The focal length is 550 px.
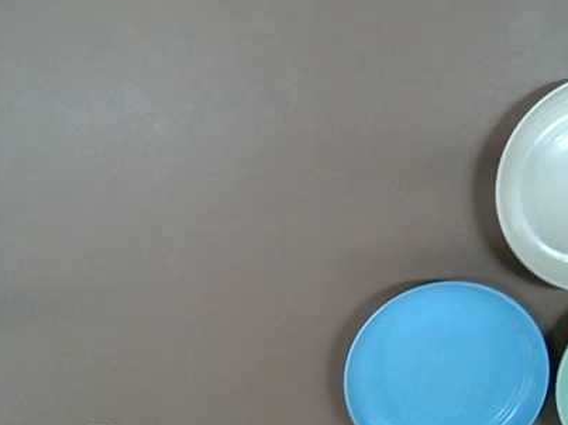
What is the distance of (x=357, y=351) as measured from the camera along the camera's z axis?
518mm

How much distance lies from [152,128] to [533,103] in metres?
0.347

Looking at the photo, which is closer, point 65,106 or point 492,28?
point 492,28

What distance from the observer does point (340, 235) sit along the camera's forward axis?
1.698 ft

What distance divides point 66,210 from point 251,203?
17.6 centimetres

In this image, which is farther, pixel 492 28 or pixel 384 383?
pixel 384 383

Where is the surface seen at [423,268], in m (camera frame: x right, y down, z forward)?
(0.134, 0.054, 0.517)

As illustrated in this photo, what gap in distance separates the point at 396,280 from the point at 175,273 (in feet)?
0.702

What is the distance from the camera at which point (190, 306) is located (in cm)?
53.6

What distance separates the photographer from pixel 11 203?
53.2cm

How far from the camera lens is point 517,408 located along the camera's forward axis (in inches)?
20.25

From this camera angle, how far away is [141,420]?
55.6 cm

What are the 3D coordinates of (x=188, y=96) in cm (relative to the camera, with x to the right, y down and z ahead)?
(-8.6, -10.4, 50.9)

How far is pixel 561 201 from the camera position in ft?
1.616

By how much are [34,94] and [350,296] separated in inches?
13.65

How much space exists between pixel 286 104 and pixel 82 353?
319 millimetres

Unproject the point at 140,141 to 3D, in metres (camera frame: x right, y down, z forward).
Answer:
(-0.132, -0.065, 0.517)

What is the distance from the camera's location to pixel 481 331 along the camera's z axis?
0.513 meters

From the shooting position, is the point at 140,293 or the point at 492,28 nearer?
the point at 492,28

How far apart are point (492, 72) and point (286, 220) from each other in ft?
0.752

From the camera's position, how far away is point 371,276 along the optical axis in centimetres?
52.1
